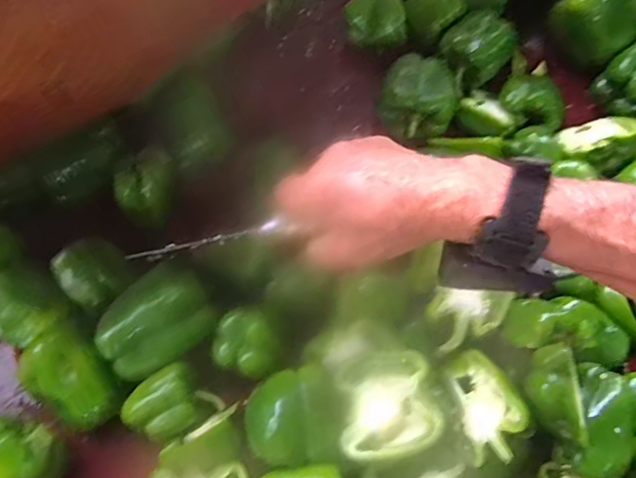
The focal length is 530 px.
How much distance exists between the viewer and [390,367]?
1.468 feet

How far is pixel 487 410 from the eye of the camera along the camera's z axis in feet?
1.368

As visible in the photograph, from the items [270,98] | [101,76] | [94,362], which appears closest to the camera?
[101,76]

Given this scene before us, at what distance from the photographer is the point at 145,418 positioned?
43.4 centimetres

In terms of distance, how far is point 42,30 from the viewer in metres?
0.352

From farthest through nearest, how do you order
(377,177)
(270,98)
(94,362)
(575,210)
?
(270,98)
(94,362)
(377,177)
(575,210)

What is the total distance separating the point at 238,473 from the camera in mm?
428

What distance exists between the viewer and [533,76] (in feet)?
2.104

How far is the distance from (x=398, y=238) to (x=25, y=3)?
0.279 m

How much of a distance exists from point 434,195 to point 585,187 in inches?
3.16

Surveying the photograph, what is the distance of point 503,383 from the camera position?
0.415 m

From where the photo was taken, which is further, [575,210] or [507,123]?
[507,123]

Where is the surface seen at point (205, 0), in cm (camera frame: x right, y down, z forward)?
(-9.1, -18.9, 42.9)

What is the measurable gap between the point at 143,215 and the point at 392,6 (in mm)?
379

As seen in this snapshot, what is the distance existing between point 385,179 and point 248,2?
220 millimetres

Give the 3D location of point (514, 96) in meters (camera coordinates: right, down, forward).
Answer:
(0.219, -0.158, 0.615)

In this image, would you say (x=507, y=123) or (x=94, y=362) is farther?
(x=507, y=123)

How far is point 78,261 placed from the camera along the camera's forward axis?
48.1cm

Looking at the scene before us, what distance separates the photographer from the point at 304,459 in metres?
0.416

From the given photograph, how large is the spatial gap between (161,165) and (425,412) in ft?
1.119

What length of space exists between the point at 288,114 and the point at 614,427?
0.538 meters

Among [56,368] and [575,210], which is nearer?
[575,210]

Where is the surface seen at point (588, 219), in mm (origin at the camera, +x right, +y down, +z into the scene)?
(144, -10, 290)
